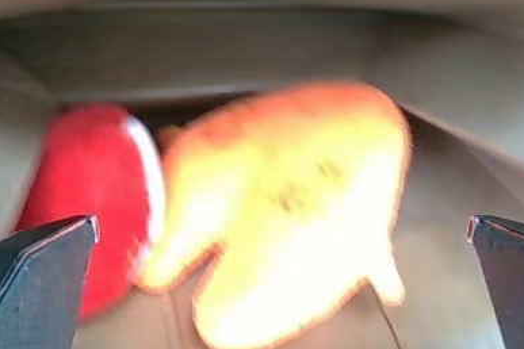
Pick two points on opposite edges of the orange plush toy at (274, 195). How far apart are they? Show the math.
True size ≈ 9.0 cm
Endpoints: (267, 348), (280, 92)
Apparent size = √((280 − 267)² + (348 − 92)²) = 256 px
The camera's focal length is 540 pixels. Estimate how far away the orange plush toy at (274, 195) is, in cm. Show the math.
Distance = focal length × true size / apparent size = 540 × 9.0 / 256 = 19.0 cm
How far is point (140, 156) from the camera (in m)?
0.176
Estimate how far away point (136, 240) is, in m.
0.173
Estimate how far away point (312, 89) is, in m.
0.197
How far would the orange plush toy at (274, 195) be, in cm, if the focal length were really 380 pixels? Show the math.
Distance = focal length × true size / apparent size = 380 × 9.0 / 256 = 13.4 cm
